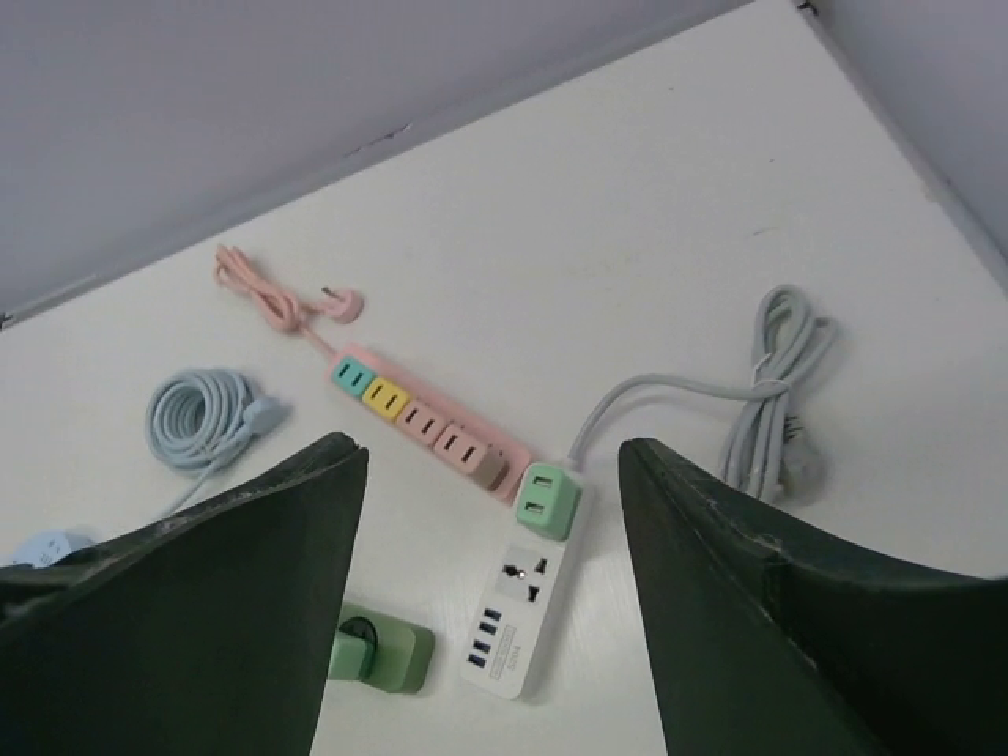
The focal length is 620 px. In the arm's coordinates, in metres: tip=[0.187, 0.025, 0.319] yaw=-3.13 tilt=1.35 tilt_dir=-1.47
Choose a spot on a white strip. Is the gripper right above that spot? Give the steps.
White strip: pixel (528, 607)
Going straight down, the gripper lands at: (662, 602)
Offset right in the image ≈ -0.086 m
Offset up in the image ≈ -0.003 m
Image right, in the arm's axes = (cos(yaw), sin(yaw)) = (cos(-3.13), sin(-3.13)) = (-1.000, -0.012)
Image up, in the arm's axes = (-sin(yaw), cos(yaw)) = (0.012, -1.000)
Move = offset right × image right + offset up × image up = -0.086 × (-1.000, -0.012) + (-0.003) × (0.012, -1.000) = (0.086, 0.004) m
Goal = tip + move = (0.187, 0.025) + (0.086, 0.004) = (0.273, 0.029) m
Distance to move = √(0.086² + 0.004²) = 0.086 m
Lined up (within 0.02 m)? 0.086 ≥ 0.02, so no
